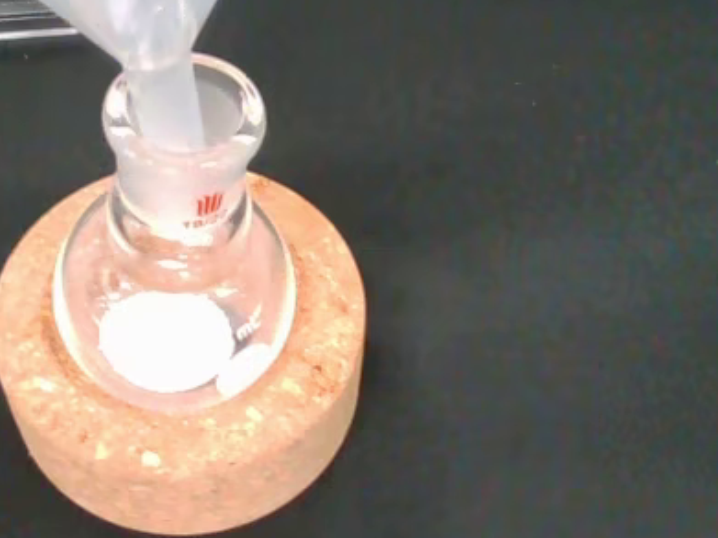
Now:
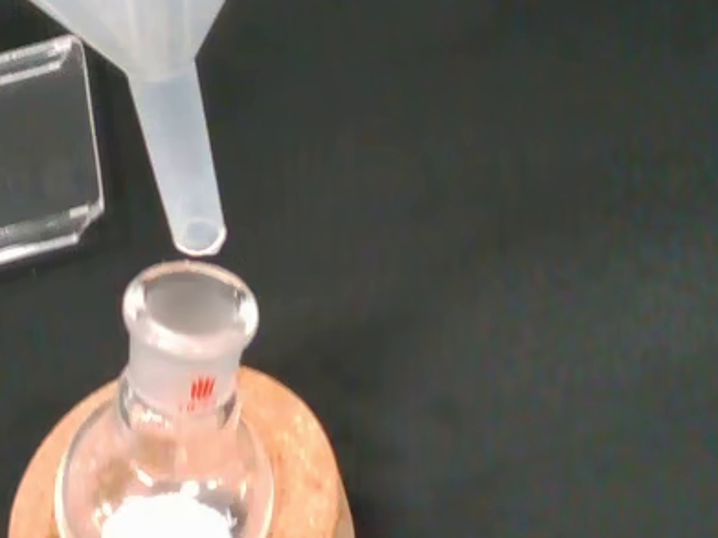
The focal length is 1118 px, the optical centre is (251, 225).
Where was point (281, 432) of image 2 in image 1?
[307, 250]
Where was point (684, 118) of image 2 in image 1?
out of view
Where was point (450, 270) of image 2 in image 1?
[483, 129]
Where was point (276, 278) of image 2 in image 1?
[295, 107]
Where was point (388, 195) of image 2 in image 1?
[423, 44]
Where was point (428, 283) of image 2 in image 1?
[458, 138]
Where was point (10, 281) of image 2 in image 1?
out of view
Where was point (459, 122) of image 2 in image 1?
out of view
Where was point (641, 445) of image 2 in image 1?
[666, 330]
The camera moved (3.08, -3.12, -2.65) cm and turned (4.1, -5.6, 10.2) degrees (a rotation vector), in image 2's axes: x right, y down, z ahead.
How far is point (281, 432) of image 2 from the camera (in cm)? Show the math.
Match in image 1: (307, 250)
Lens distortion: small
With the camera's turn undone = (307, 250) rotated by (-4.1, 5.6, -10.2) degrees = (428, 310)
Shift in x = 428 - 281 = 147 px
Pixels from centre = 428 - 251 = 177 px
Depth = (focal length · move right - pixels from centre · move ahead) / shift = (1118 · 3.08 - 177 · (-2.65)) / 147 = (3443.44 - (-469.05)) / 147 = 3912.49 / 147 = 26.6 cm
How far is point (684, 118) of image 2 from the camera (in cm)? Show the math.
Match in image 1: out of view, so can't triangulate
Depth by eye ≈ 34.6 cm
